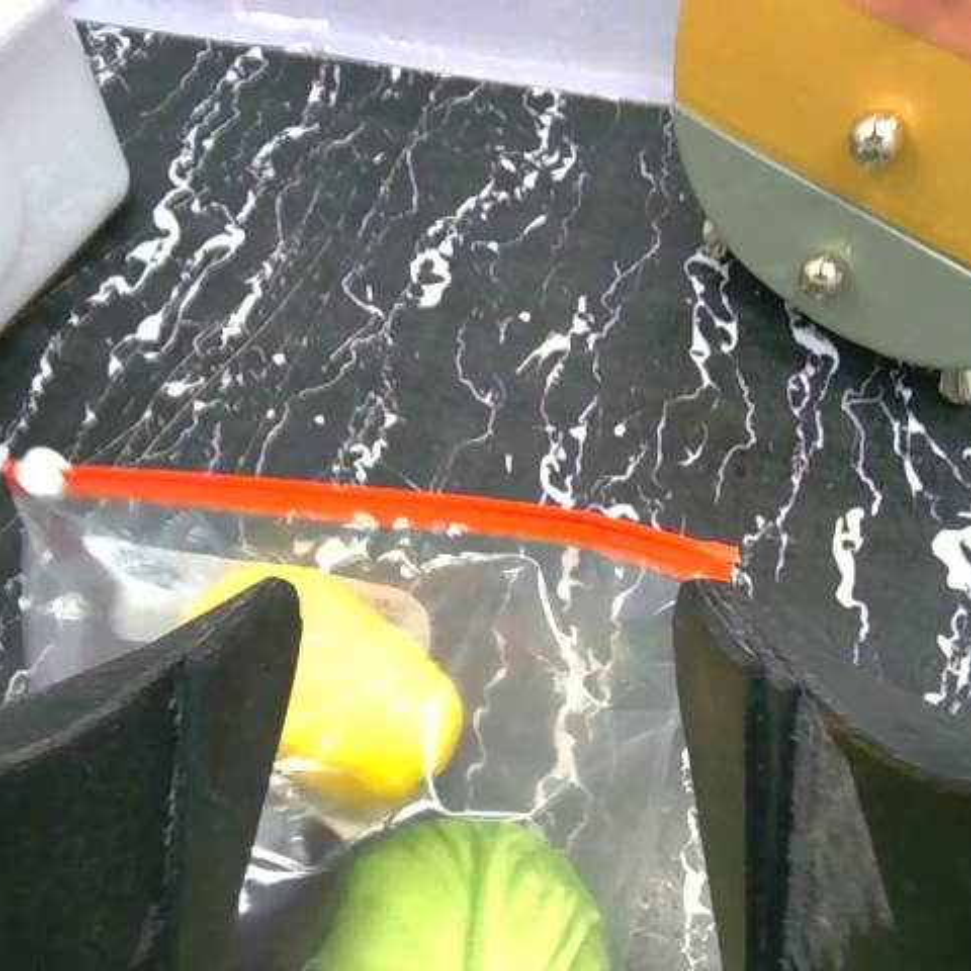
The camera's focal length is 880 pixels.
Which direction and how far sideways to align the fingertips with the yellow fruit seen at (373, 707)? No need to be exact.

5 cm left

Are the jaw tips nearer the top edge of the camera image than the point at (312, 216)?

No

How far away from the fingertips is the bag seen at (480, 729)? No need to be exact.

About 24 cm

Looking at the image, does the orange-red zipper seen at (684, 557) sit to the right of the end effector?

Yes

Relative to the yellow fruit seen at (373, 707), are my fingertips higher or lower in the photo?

Higher

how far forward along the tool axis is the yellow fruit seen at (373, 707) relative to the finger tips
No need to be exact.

About 5 cm

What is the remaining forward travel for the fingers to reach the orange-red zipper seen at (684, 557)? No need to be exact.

About 15 cm

